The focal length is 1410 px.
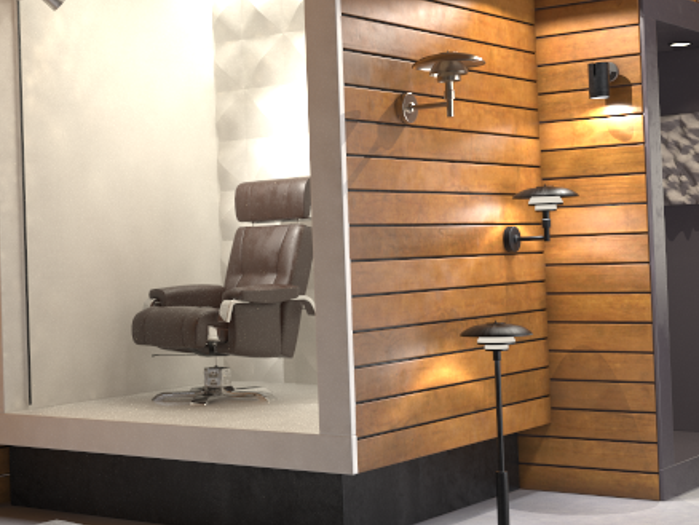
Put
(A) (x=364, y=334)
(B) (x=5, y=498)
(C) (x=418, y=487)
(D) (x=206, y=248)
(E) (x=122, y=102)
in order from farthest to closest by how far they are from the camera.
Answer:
(D) (x=206, y=248) → (E) (x=122, y=102) → (B) (x=5, y=498) → (C) (x=418, y=487) → (A) (x=364, y=334)

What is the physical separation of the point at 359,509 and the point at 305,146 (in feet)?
7.76

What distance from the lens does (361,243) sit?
17.9 feet

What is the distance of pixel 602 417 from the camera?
21.9 feet

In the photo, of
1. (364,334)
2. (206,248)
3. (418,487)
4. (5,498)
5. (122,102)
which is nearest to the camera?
(364,334)

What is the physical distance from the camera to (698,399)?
7.78 meters

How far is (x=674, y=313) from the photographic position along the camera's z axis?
7.83 meters

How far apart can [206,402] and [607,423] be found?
1.83 meters

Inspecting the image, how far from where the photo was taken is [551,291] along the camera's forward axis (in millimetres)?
6802

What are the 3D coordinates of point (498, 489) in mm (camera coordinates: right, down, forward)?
(585, 902, 5803)

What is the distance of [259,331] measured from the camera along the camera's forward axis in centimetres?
659

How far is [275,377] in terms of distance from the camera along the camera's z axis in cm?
759

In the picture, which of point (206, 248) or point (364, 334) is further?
point (206, 248)

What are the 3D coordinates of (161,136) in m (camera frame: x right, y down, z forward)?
(-0.98, -0.66, 7.35)

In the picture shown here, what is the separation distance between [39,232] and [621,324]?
2714 millimetres

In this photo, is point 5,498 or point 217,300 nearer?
point 5,498

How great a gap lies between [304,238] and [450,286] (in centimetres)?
108

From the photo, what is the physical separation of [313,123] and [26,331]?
6.30 feet

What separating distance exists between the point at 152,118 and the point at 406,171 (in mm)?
2017

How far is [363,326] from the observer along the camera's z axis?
5.45 meters

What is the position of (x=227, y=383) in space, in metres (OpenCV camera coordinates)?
(-0.59, 0.59, 6.82)

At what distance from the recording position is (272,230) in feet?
23.0

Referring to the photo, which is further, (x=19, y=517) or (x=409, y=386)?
(x=19, y=517)
